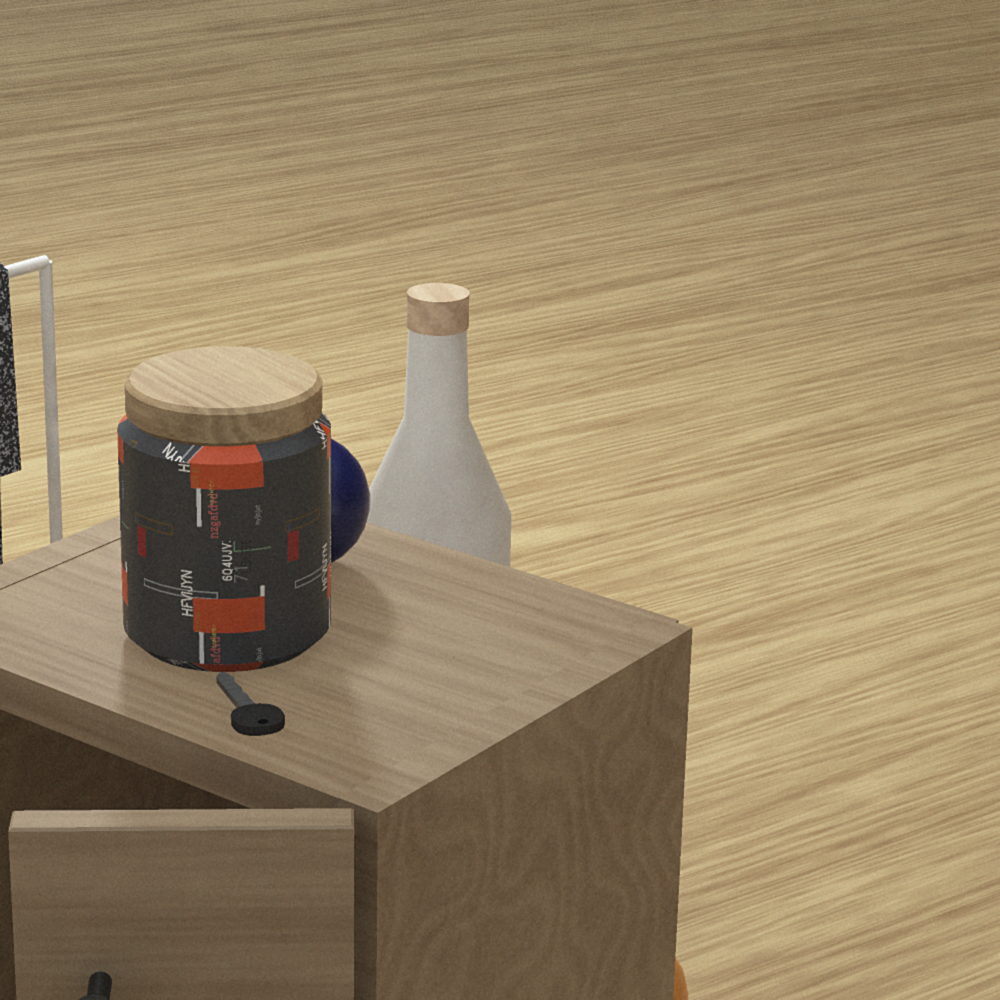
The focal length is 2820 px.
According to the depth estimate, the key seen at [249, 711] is 102.6 cm from the camera.
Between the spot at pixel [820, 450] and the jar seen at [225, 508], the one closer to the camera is the jar seen at [225, 508].
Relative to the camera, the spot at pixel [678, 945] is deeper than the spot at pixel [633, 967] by 23.7 cm.
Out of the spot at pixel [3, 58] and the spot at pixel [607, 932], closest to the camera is the spot at pixel [607, 932].
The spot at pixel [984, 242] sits 251.1 cm from the camera.
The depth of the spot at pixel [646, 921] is 113.9 cm.
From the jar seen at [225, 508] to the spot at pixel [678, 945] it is 44.6 cm.
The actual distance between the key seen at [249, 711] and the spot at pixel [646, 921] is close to 21.0 cm.
